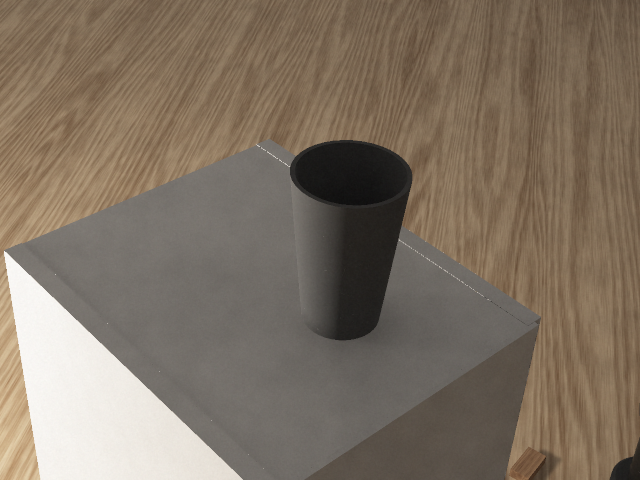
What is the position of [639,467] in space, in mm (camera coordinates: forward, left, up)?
(1278, -375, -267)

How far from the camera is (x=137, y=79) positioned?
2.106 meters

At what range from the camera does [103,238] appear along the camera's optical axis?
76.0 centimetres

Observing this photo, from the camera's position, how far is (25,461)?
1336mm

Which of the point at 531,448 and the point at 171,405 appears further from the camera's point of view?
the point at 531,448

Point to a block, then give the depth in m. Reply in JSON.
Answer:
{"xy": [527, 465], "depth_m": 1.351}

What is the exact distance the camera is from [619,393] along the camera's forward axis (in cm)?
148.0

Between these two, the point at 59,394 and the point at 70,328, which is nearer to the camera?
the point at 70,328

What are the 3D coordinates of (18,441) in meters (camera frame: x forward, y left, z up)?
(1.361, 0.376, -0.252)

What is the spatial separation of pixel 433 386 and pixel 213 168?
0.898ft

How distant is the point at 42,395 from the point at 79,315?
0.134 metres

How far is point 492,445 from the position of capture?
0.754 metres

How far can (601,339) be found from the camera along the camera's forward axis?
1566mm

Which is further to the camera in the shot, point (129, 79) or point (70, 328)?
point (129, 79)

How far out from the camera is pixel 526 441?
1.401 m

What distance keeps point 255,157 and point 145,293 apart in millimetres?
181

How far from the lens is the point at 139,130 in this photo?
1.958 meters
